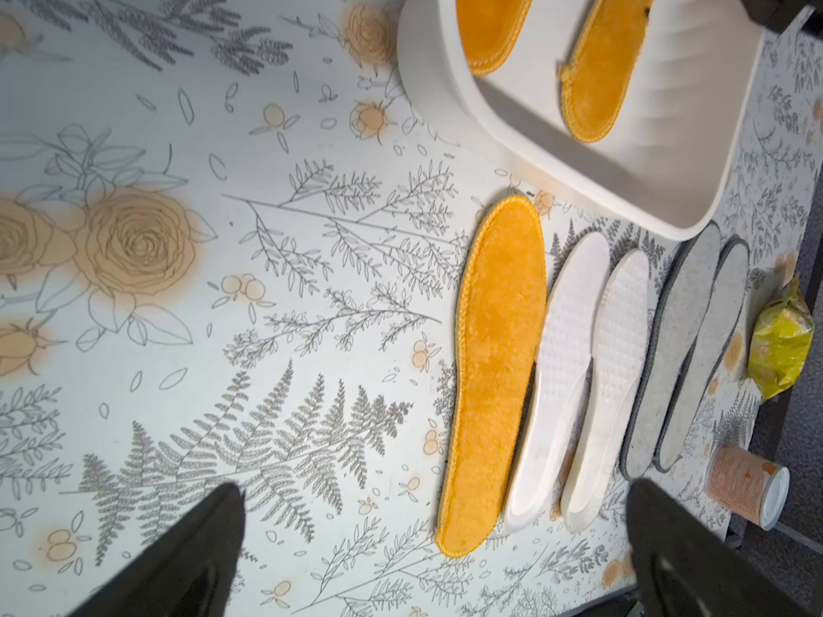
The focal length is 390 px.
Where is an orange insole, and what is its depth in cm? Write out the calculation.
Pixel: (504, 274)
Edges: (477, 546), (513, 196)
Apparent size = √((513 - 477)² + (546 - 196)²) = 352 px
Real size ≈ 23.8 cm
Distance = focal length × real size / apparent size = 390 × 23.8 / 352 = 26.4 cm
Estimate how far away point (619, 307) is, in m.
0.34
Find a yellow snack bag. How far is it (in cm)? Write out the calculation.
Pixel: (784, 323)
Edges: (766, 399), (797, 276)
Apparent size = √((797 - 766)² + (399 - 276)²) = 127 px
Real size ≈ 15.7 cm
Distance = focal length × real size / apparent size = 390 × 15.7 / 127 = 48.2 cm
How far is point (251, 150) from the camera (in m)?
0.18
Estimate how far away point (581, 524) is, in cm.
35.4
